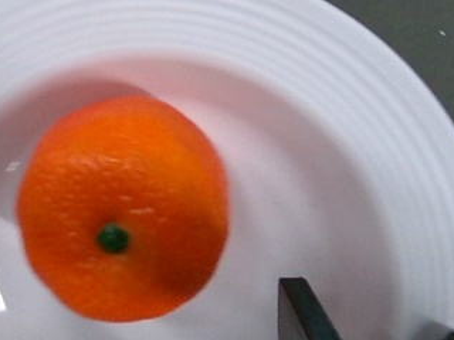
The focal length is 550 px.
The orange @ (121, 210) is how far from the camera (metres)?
roughly 0.163 metres
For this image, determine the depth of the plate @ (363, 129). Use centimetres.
roughly 18.5 centimetres
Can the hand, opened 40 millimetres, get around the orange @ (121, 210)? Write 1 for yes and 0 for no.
0
